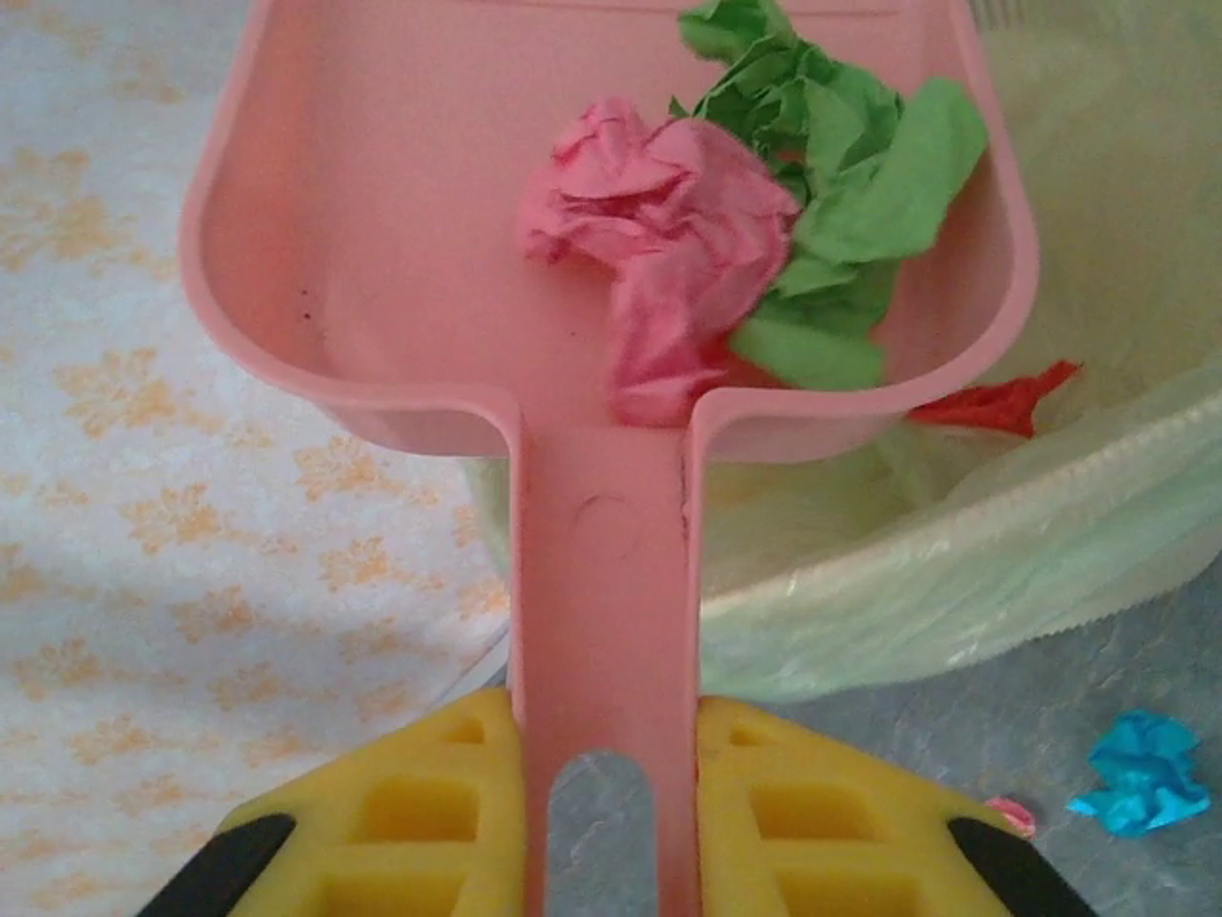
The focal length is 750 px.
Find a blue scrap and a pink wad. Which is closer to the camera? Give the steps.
Blue scrap: pixel (1144, 774), depth ≈ 34.2 cm
Pink wad: pixel (659, 230), depth ≈ 12.9 cm
Depths: 12.9 < 34.2
Closer to the camera: pink wad
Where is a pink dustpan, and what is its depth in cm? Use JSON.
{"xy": [384, 172], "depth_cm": 14.9}
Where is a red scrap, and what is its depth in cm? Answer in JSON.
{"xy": [993, 400], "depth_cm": 34.3}
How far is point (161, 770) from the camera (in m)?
0.576
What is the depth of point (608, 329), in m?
0.140
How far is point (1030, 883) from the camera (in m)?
0.056
